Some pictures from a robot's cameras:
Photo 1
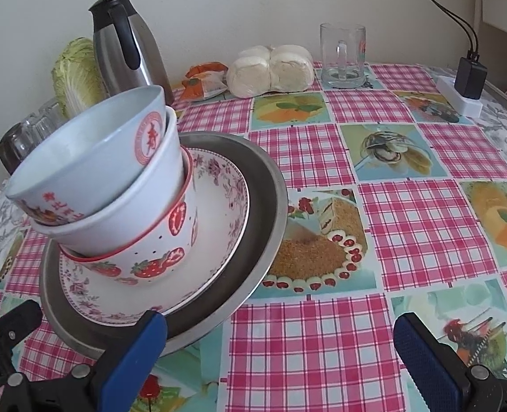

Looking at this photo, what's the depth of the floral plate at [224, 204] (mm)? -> Estimated at 233 mm.
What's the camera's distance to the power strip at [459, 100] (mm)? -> It's roughly 343 mm from the lens.
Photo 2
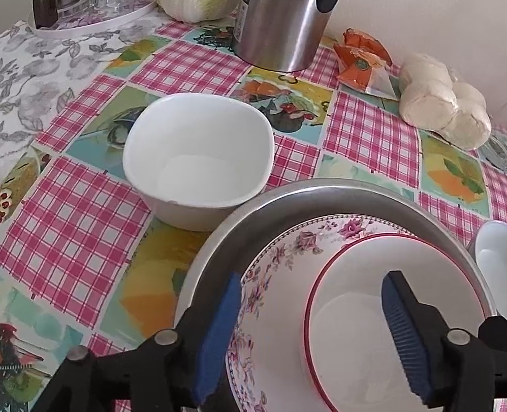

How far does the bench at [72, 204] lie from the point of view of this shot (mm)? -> 246 mm or so.
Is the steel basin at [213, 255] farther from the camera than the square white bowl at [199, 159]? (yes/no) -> no
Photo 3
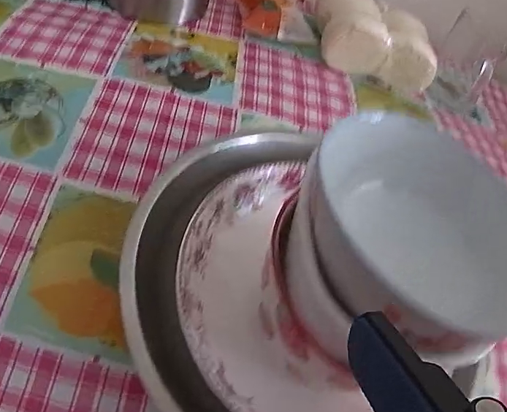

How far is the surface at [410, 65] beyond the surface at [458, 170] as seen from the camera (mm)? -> Around 279 mm, I think.
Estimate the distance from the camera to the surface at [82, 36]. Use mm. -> 402 mm from the camera.
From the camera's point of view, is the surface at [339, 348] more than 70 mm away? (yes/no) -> yes
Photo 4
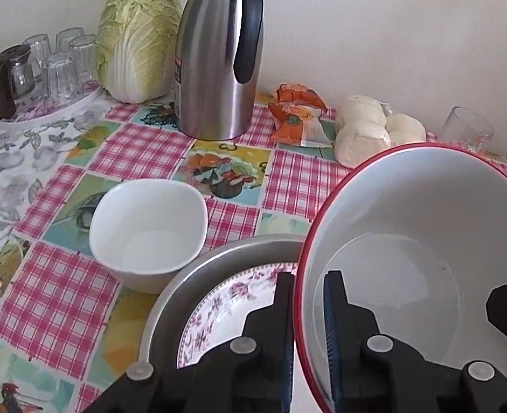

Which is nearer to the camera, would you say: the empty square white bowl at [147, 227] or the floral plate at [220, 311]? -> The floral plate.
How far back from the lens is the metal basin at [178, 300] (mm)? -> Looks like 245 mm.
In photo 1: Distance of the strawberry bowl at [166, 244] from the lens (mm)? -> Maybe 163 mm.
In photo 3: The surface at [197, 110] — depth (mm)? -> Depth: 388 mm.
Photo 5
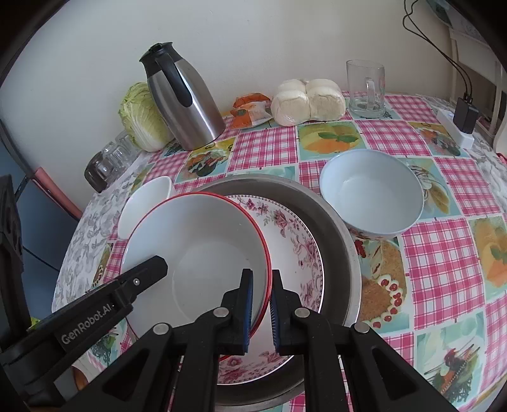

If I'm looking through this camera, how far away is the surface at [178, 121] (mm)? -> About 367 mm from the camera.
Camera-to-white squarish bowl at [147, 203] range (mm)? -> Roughly 304 mm.
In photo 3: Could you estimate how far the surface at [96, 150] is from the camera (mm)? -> Maybe 325 mm.
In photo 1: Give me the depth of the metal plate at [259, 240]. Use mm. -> The camera is 177 mm from the metal plate at [259, 240].
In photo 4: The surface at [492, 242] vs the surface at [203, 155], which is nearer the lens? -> It's the surface at [492, 242].
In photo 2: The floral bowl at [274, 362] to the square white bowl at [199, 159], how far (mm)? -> About 191 mm apart.
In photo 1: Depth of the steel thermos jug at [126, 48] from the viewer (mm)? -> It's about 357 mm away.
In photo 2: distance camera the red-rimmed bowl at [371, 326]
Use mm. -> That's 200 mm.
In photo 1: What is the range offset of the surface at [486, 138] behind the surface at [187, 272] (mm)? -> Close to 99 mm.
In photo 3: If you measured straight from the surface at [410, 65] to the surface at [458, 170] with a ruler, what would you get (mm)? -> It comes to 325 mm.
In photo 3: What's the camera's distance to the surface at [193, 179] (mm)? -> Its depth is about 258 mm.
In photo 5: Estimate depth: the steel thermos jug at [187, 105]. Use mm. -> Approximately 300 mm.
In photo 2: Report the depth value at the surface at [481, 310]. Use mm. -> 140 mm from the camera.
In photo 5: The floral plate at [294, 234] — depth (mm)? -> Approximately 173 mm.
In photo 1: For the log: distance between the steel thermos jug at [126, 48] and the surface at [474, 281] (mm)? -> It's about 544 mm.
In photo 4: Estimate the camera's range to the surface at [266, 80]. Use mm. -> That's 625 mm.
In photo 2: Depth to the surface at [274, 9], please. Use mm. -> 332 mm.
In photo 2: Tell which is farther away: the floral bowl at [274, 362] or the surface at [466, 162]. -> The surface at [466, 162] is more distant.
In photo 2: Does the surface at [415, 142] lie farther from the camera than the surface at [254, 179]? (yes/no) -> yes
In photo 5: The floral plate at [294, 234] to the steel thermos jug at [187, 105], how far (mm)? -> Roughly 312 mm in a straight line.
